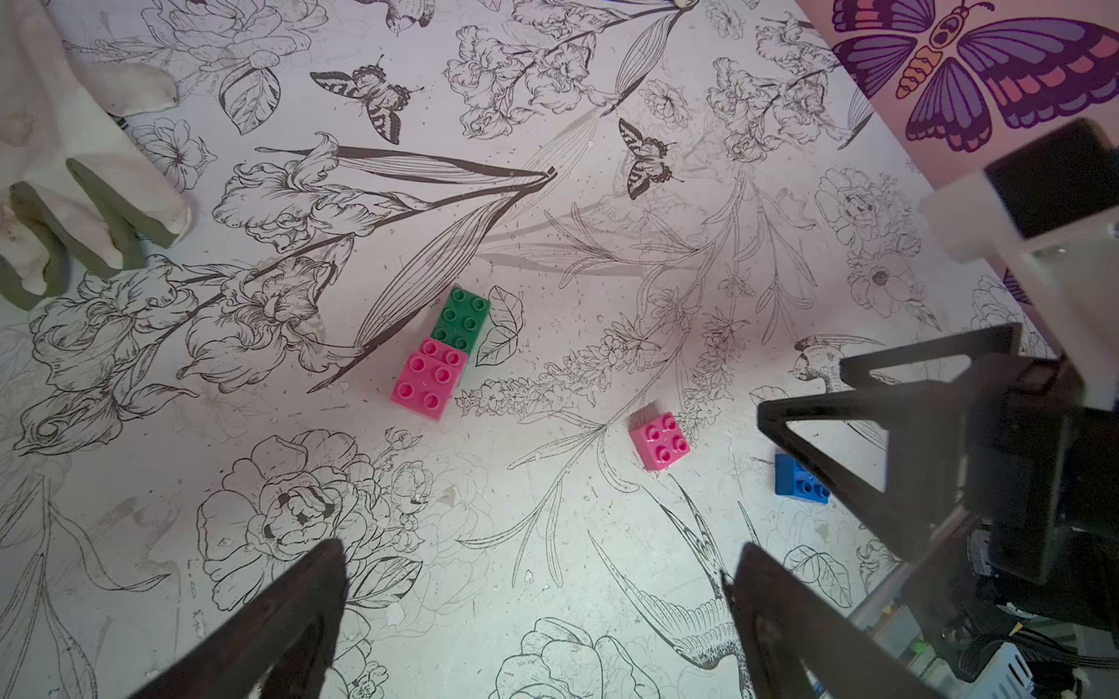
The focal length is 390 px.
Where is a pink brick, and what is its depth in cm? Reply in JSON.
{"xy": [658, 438], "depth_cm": 29.1}
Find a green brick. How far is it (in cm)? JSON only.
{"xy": [456, 331], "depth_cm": 28.7}
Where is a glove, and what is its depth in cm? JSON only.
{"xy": [87, 190], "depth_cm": 26.7}
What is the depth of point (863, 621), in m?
0.31
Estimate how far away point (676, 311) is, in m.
0.35
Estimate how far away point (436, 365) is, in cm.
24.0
